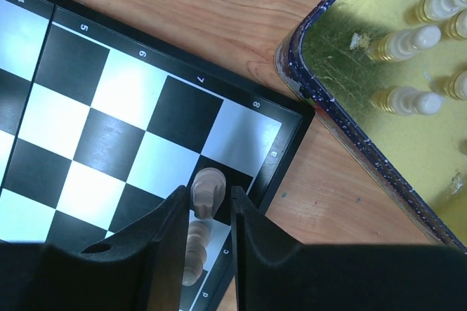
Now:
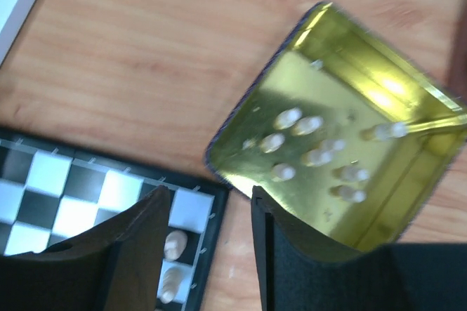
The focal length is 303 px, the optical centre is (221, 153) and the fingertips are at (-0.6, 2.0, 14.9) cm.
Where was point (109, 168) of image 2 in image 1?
[114, 46]
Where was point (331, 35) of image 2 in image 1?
out of view
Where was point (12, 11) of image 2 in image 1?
out of view
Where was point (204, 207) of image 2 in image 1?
[264, 136]
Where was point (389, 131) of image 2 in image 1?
out of view
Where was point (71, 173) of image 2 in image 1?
[49, 43]
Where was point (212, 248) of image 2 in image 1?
[264, 202]
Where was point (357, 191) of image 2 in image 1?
out of view
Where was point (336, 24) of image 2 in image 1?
out of view
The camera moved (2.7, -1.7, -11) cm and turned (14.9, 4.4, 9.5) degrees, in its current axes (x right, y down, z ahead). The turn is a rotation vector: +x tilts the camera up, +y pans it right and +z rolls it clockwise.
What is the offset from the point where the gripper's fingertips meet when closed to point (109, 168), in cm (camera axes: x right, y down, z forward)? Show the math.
In image 1: (114, 46)
Lens distortion: small
With the camera's turn undone = (114, 46) rotated by (-14.9, -4.4, -9.5) degrees = (83, 147)
Parallax in x = 83 - 109 = -26 px
Pixels from centre = 83 - 221 = -138 px
Depth = (focal length × move right - pixels from centre × move ahead) / parallax = (303 × 2.7 - (-138) × (-11)) / (-26) = (818.1 - 1518) / (-26) = -699.9 / (-26) = 26.9 cm
Right of the camera = (x - centre x) × depth / focal length = (109 - 221) × 26.9 / 303 = -9.9 cm
Down from the camera = (y - centre y) × depth / focal length = (168 - 153) × 26.9 / 303 = 1.3 cm
Offset = (right, down, depth) - fingertips = (-9.9, 1.3, 26.9) - (-0.6, 2.0, 14.9) = (-9.3, -0.7, 12.0) cm
Would the fingertips close on that exact spot? no
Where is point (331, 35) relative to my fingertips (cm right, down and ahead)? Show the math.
In image 1: out of view, so can't triangulate
Estimated depth ≈ 28.0 cm
Right of the camera ≈ 10.2 cm
Down from the camera ≈ -11.1 cm
Offset = (right, down, depth) - fingertips = (10.2, -11.1, 28.0) - (-0.6, 2.0, 14.9) = (10.8, -13.1, 13.1) cm
Would the fingertips close on that exact spot? no
